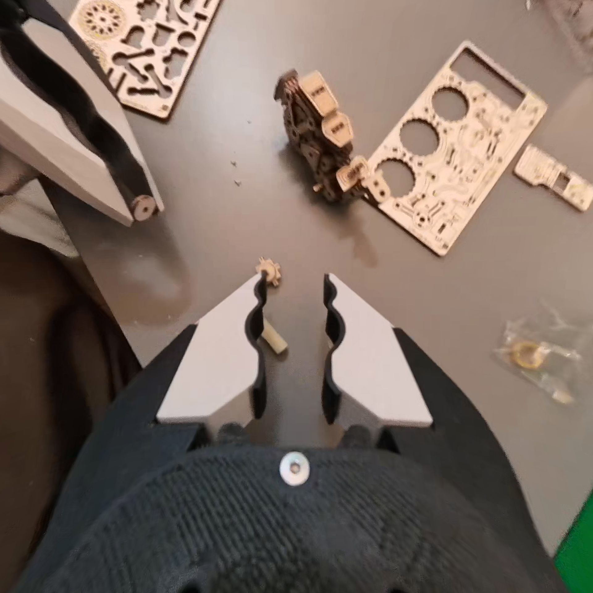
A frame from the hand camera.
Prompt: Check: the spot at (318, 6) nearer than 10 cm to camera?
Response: No

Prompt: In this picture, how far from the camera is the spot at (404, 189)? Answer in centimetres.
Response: 19.5

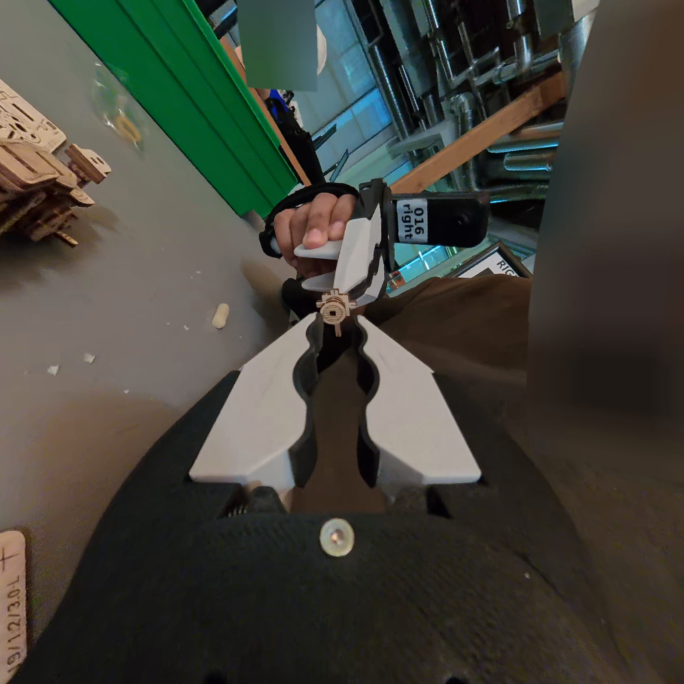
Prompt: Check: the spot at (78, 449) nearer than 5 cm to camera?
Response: No

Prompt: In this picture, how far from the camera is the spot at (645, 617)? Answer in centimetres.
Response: 14.4

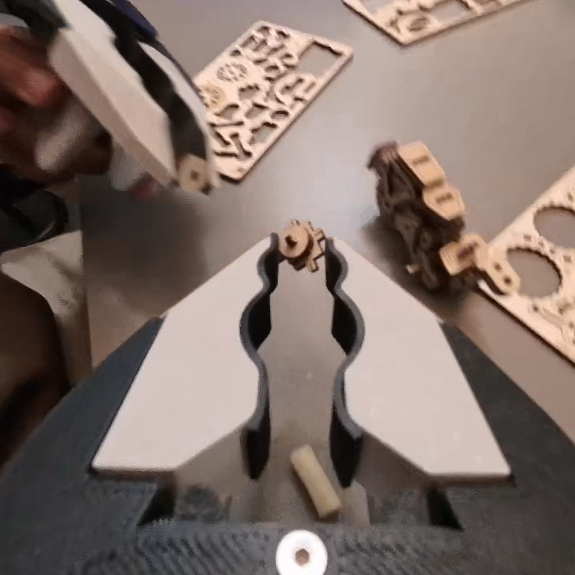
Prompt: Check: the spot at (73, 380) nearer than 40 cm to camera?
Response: Yes

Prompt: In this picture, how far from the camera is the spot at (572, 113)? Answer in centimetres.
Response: 27.5

